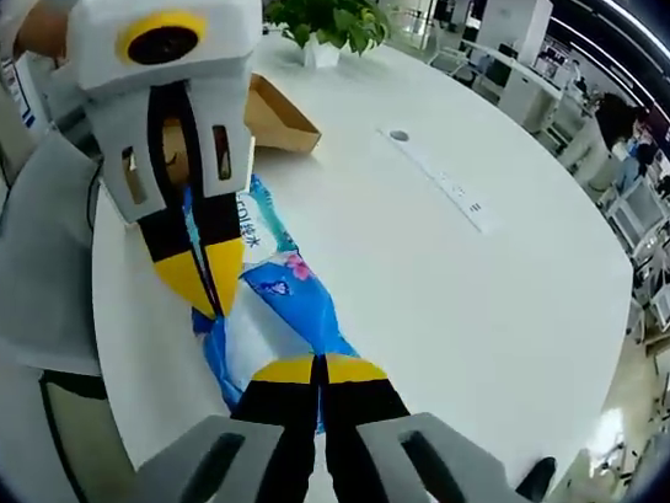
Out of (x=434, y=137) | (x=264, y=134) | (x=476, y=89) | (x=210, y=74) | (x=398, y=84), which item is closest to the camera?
(x=210, y=74)

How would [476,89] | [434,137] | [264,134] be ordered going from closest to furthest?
[264,134] → [434,137] → [476,89]

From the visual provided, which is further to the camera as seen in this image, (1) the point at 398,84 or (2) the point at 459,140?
(1) the point at 398,84

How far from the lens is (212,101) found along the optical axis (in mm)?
93

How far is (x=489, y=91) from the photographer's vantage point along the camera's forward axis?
2.981 m

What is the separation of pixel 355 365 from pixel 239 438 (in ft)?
0.167

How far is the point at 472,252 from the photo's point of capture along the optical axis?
1.123 ft

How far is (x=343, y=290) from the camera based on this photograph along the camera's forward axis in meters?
0.295

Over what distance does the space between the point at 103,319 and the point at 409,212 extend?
18.03 inches

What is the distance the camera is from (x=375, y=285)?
0.989ft

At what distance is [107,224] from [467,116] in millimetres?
877

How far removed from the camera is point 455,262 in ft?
1.083

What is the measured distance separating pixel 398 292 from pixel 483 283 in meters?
0.132

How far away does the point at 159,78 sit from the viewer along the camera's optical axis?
0.219ft

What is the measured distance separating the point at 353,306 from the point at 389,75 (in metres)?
0.759

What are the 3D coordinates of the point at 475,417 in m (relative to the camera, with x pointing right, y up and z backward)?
(0.165, -0.194, -0.223)

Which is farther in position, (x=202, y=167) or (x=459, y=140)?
(x=459, y=140)

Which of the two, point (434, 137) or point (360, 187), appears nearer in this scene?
point (360, 187)

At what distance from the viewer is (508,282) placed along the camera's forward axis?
32.2cm

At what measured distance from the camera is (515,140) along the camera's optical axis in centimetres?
57.2

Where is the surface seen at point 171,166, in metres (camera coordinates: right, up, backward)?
(-0.211, 0.109, -0.275)

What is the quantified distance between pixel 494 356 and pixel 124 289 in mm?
484

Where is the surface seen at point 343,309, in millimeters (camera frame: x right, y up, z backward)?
(10, -64, -283)
